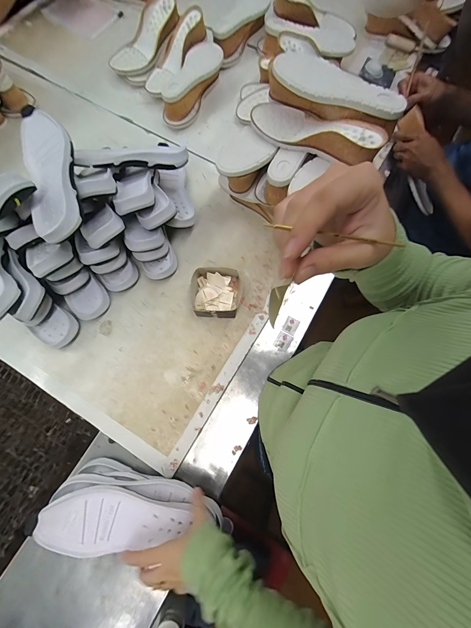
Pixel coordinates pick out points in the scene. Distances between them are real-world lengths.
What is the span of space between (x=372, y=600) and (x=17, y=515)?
2.141 ft

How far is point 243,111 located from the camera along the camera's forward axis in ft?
2.433

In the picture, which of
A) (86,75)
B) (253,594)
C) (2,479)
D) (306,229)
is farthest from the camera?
(86,75)

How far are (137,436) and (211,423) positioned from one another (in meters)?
0.143

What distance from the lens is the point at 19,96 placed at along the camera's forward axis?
0.756 metres

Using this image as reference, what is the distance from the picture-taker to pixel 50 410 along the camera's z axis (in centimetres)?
57.8

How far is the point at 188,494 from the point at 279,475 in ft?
0.926

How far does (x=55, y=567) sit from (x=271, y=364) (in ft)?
1.721

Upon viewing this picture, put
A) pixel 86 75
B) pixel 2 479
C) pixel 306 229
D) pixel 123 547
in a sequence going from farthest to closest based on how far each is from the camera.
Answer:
pixel 86 75
pixel 2 479
pixel 123 547
pixel 306 229

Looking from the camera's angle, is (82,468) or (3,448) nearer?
(82,468)

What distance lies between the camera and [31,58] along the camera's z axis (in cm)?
84.9

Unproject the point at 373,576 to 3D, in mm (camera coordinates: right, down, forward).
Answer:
(82, 156, 149)

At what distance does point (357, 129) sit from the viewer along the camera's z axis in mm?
482

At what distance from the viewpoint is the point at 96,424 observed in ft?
1.732

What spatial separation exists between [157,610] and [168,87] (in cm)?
109.5

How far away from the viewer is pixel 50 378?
561 millimetres

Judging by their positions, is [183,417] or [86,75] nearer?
[183,417]

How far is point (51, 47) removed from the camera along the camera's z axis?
2.842ft

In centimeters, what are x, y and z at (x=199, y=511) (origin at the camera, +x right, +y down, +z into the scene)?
(-5.5, 31.2, 41.3)

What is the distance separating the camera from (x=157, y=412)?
1.731 ft

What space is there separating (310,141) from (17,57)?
0.956 meters

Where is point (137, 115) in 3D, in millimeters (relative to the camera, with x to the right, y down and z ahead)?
(-270, -549, 778)

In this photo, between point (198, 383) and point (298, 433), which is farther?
point (198, 383)
